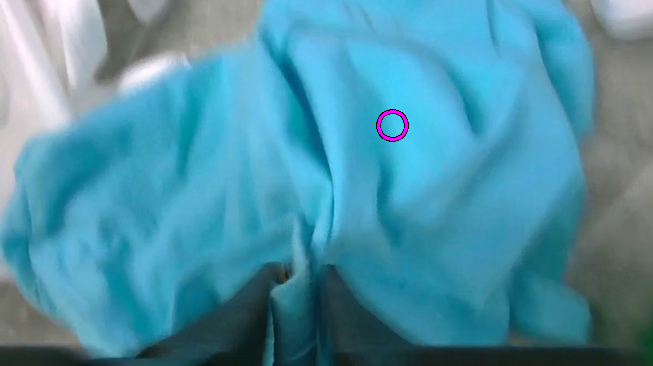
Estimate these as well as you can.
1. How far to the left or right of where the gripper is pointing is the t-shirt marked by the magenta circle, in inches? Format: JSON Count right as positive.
{"right_in": 1.4}
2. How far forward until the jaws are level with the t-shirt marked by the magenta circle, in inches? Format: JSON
{"answer_in": 2.0}
